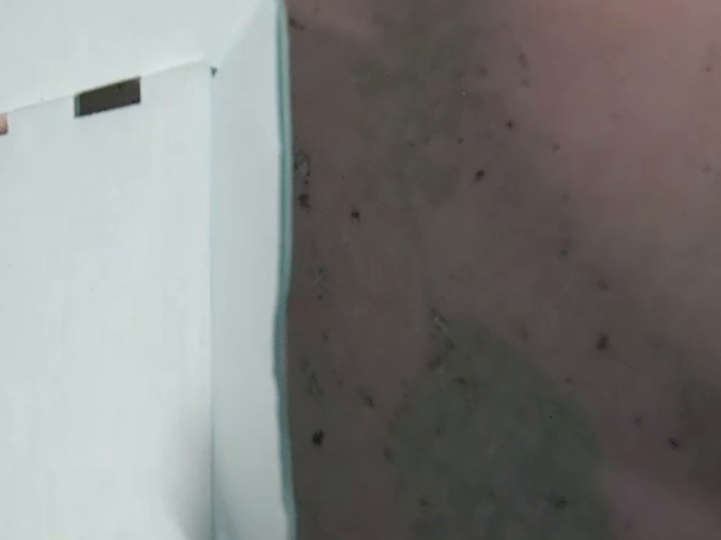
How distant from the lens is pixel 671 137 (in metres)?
0.108

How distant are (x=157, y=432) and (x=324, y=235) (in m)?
0.046

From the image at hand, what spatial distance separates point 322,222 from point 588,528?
0.191 ft

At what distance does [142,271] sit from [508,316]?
0.063 metres

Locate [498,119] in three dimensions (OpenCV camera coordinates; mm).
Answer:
(21, -23, 114)

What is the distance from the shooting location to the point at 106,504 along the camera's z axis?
5.01 inches

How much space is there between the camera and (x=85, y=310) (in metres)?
0.128

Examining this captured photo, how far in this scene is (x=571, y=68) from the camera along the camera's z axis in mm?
111

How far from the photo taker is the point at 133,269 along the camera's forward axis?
123 mm

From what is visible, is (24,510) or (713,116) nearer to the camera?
(713,116)

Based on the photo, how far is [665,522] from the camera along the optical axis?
11.1 cm

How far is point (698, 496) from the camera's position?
0.110 metres

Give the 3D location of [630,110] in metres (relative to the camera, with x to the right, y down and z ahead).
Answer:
(0.037, -0.022, 0.109)

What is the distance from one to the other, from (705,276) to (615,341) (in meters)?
0.014

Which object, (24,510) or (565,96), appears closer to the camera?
(565,96)

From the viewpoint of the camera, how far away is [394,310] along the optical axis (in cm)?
12.0

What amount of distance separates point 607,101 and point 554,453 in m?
0.050

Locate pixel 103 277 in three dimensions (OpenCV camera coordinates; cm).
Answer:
(-5.1, 0.2, 12.6)

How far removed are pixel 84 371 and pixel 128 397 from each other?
1.2cm

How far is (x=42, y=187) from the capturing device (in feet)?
0.431
